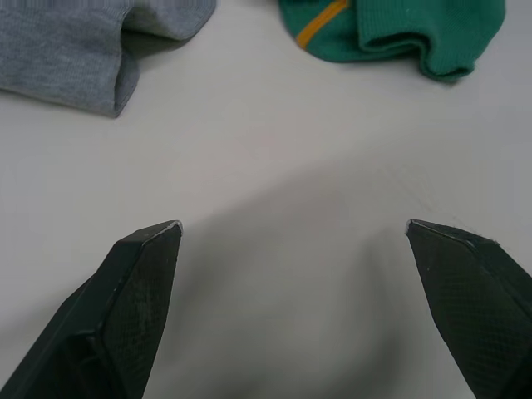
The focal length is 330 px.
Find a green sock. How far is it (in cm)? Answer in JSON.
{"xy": [391, 28], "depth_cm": 14.8}
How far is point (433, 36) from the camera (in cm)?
15.1
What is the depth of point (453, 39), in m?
0.168
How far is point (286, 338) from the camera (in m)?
0.110
